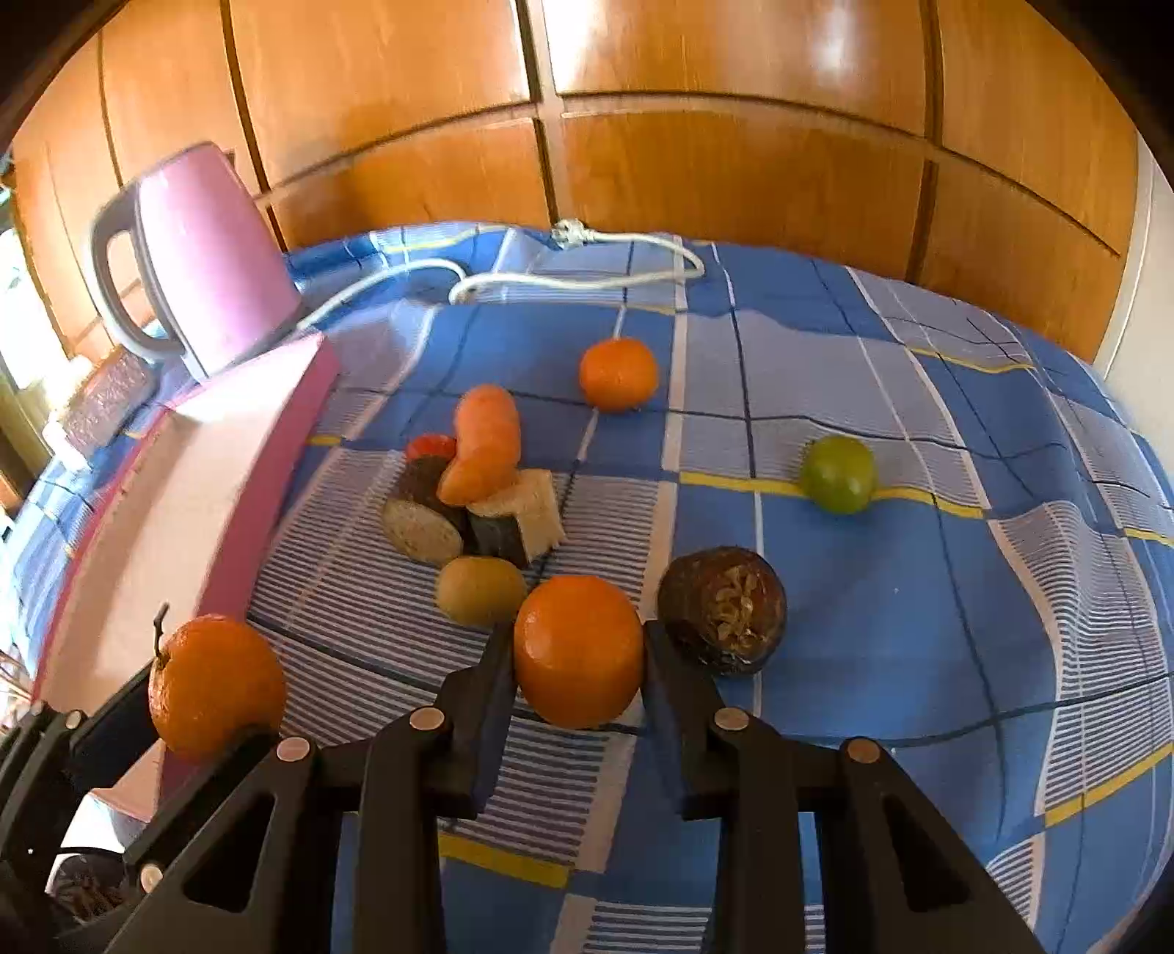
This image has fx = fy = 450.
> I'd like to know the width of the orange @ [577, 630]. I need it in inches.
1.2 in
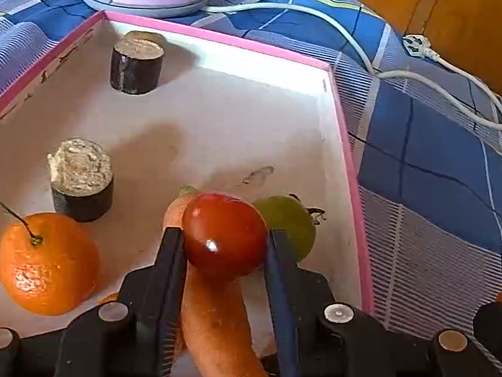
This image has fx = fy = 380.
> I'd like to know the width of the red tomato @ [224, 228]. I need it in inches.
1.0 in
